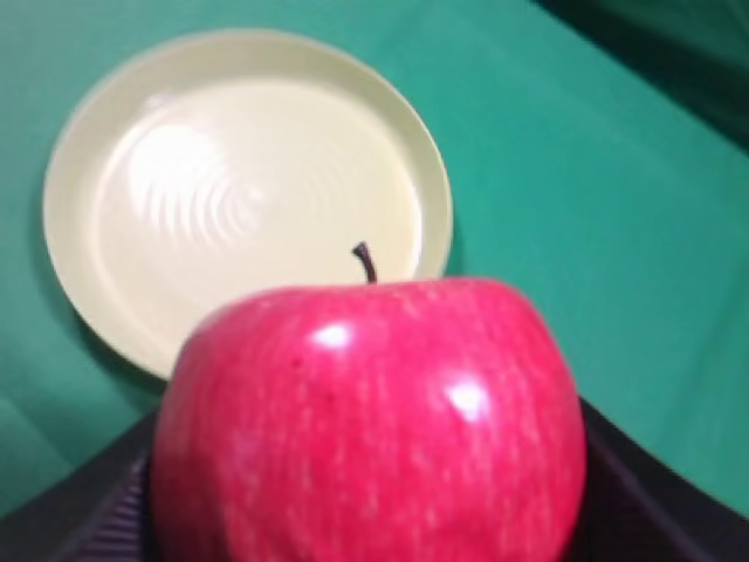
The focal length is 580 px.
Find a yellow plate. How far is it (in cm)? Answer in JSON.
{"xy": [234, 199], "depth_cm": 28.4}
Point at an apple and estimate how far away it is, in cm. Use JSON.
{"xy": [372, 422], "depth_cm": 7.1}
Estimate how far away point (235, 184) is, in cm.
28.7
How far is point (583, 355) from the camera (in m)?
0.278
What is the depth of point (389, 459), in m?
0.069
